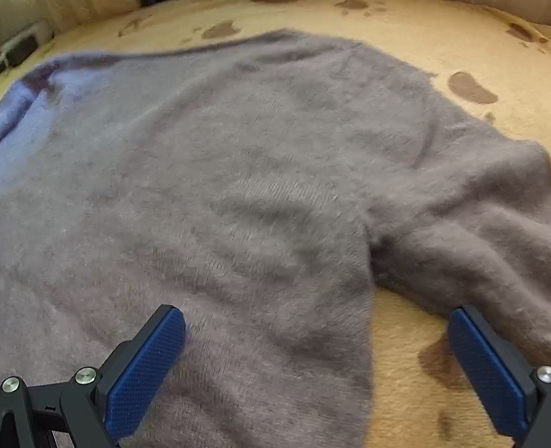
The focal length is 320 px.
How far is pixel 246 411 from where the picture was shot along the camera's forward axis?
0.348ft

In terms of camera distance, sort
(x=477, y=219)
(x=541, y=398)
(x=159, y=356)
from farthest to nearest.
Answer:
(x=477, y=219), (x=159, y=356), (x=541, y=398)

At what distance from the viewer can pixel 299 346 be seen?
4.67 inches

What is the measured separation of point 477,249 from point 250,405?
0.114m

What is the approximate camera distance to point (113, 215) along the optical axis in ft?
0.513

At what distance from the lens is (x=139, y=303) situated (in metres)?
0.130

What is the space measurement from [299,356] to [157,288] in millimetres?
68

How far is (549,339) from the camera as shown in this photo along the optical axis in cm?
8.8

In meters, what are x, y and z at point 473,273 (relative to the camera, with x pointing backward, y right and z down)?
(-0.110, 0.081, 0.021)

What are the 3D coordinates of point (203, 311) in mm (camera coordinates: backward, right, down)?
(-128, -31, 37)

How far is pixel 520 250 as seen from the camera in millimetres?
114

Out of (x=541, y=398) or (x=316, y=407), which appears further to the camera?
(x=316, y=407)

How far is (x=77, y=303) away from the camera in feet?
0.446

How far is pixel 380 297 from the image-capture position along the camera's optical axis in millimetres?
122

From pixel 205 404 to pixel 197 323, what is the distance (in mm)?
34

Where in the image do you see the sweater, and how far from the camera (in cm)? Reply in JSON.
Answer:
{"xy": [199, 195], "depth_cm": 15.0}

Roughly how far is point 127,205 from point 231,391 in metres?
0.108

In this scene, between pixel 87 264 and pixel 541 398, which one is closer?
pixel 541 398
